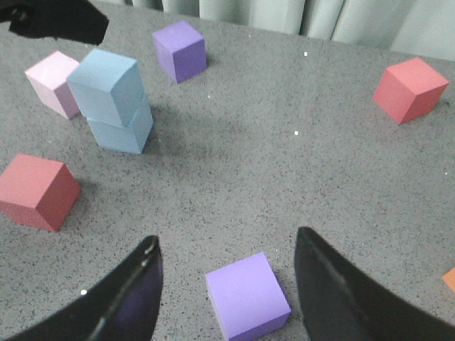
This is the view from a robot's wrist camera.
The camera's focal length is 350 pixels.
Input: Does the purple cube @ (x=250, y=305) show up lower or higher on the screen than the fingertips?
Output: Lower
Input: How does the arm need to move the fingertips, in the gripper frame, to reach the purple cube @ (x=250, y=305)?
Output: Right: 18 millimetres, then down: 159 millimetres, then forward: 152 millimetres
